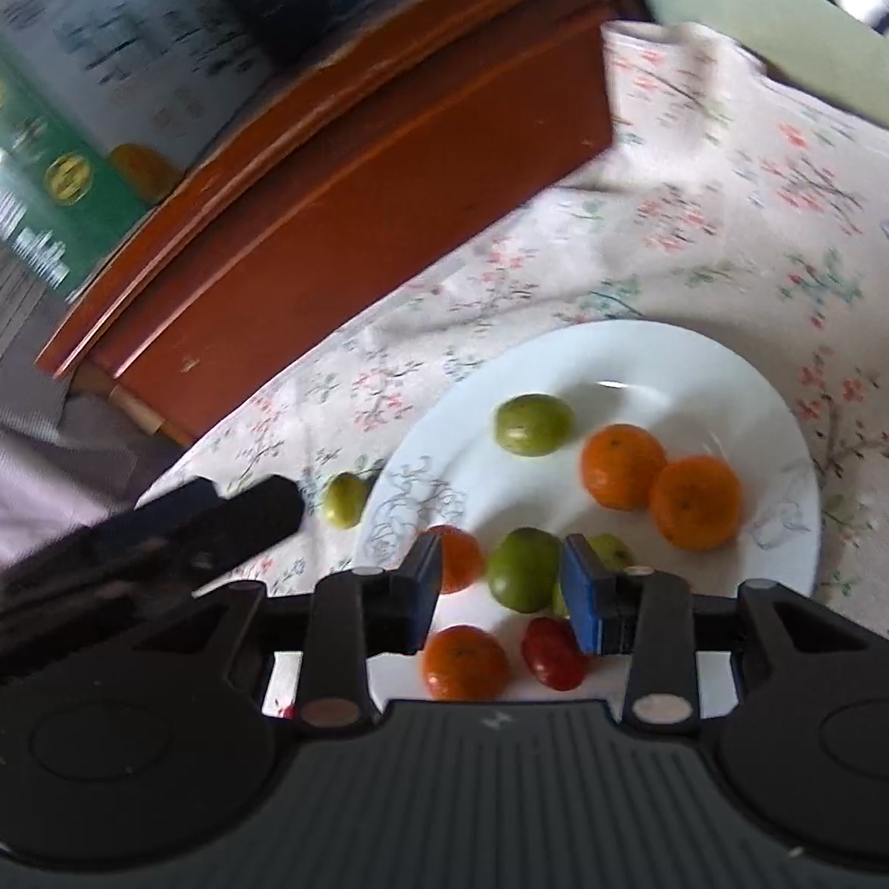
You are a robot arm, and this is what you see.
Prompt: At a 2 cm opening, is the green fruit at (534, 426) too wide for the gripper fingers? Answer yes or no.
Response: yes

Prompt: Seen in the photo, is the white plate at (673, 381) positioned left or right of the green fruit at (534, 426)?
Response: right

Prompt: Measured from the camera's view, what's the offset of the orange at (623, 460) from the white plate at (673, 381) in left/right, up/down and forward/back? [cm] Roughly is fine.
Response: 3 left, 3 down, 3 back

